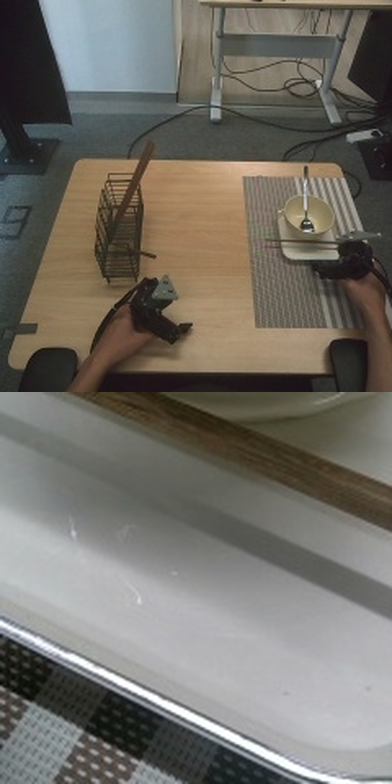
How far off is the chopstick at (277, 459) from whoever took this picture?
[A] 20.3 cm
[B] 6.5 cm
[C] 9.5 cm
[D] 13.9 cm
C
Judge whether pixel (230, 661) lies more than 6.5 cm away from the camera.
[A] No
[B] Yes
B
I want to know how far pixel (131, 469) is from the camera.
[A] 17.5 cm
[B] 12.0 cm
B
Compared with pixel (203, 775), is pixel (245, 516) farther from the camera?
[A] Yes
[B] No
A
Tell me how far into the scene pixel (50, 716) sits, measured from the camera.
[A] 27.1 cm
[B] 9.6 cm
[C] 16.2 cm
B
For this image, is pixel (294, 494) less than 5.3 cm away from the camera?
[A] No
[B] Yes
A
